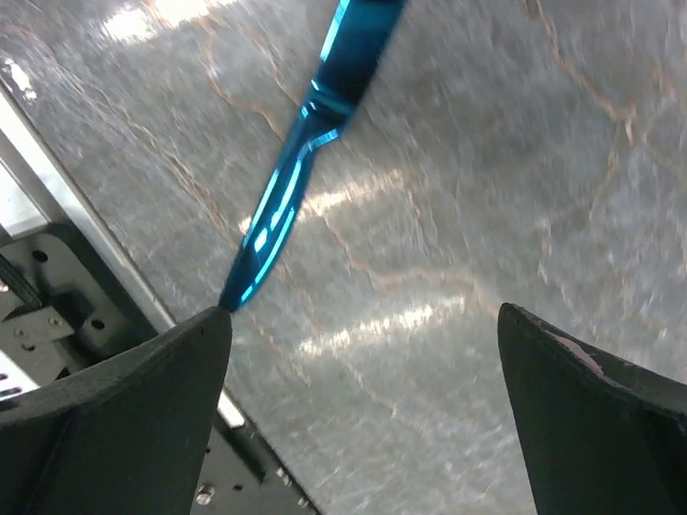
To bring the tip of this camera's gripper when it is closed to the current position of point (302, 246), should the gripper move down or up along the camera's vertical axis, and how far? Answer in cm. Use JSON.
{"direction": "up", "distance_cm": 2.4}

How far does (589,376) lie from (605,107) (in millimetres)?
130

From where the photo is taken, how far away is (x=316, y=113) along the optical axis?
177 millimetres

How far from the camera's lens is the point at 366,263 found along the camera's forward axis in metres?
0.213

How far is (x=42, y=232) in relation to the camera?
0.673ft

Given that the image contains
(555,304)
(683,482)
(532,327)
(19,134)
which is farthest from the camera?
(555,304)

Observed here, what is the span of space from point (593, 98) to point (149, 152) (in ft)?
0.570

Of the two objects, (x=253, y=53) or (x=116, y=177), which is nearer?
(x=253, y=53)

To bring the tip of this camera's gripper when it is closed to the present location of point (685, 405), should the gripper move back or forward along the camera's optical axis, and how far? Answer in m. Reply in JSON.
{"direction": "back", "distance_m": 0.081}

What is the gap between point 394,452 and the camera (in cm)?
28.5

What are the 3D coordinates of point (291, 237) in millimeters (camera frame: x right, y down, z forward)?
(-23, -9, 207)

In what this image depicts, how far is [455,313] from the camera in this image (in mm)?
227

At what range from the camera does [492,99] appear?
17.3 centimetres

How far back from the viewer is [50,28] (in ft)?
0.542

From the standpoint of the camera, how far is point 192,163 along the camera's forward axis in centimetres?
19.0

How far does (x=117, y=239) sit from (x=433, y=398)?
181 mm

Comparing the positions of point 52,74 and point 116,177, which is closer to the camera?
point 52,74

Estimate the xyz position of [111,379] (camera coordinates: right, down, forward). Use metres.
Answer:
(-0.044, 0.023, 0.090)

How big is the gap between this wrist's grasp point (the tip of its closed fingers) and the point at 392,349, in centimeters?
9.8

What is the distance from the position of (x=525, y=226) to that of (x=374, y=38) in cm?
10.2

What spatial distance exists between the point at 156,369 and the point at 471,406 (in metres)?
0.208

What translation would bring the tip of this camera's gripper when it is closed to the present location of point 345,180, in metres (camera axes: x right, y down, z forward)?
(-0.005, -0.051, 0.043)

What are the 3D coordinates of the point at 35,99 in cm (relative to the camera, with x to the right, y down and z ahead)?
(-11.5, -5.9, 17.8)

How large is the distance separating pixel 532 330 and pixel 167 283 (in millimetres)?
168

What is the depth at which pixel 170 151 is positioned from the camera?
188 millimetres

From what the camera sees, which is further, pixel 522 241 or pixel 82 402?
pixel 522 241

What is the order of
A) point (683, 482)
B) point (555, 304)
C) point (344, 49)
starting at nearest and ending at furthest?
point (683, 482), point (344, 49), point (555, 304)
